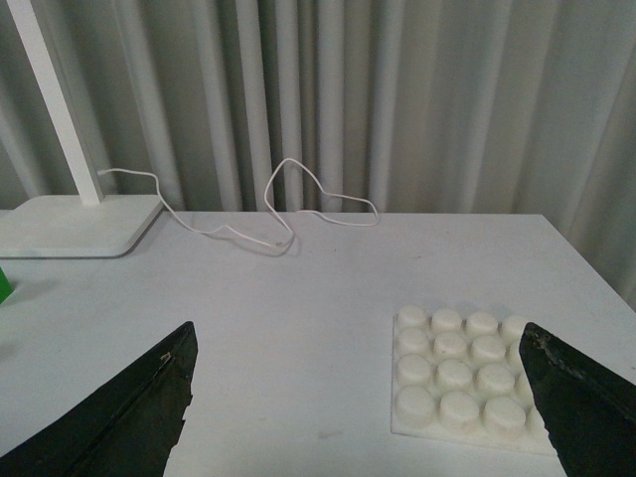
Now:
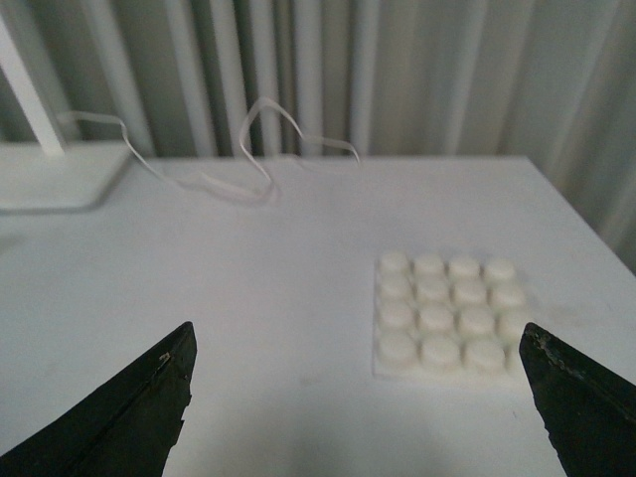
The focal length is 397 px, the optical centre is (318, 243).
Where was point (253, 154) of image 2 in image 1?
[276, 209]
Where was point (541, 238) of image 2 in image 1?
[559, 296]
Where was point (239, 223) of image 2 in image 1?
[262, 274]
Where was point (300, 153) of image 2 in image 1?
[320, 208]
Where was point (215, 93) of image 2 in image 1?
[242, 152]
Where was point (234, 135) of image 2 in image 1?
[258, 190]
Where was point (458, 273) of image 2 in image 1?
[476, 329]
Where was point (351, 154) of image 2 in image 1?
[369, 209]
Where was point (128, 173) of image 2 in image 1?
[159, 224]
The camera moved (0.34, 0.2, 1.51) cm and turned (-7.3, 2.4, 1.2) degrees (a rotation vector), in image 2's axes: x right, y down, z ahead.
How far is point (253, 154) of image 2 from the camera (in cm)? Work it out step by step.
In image 1: (276, 209)
Lens distortion: small
With the camera's turn undone = (276, 209) rotated by (7.3, -2.4, -1.2) degrees = (257, 158)
Parallax in x = 257 - 253 = 4 px, too small to triangulate
Depth ≈ 59.6 cm
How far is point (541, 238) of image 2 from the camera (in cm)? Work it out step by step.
In image 1: (559, 296)
Lens distortion: small
With the camera's turn undone = (559, 296) rotated by (7.3, -2.4, -1.2) degrees = (536, 240)
Parallax in x = 536 - 541 = -5 px, too small to triangulate
Depth ≈ 42.5 cm
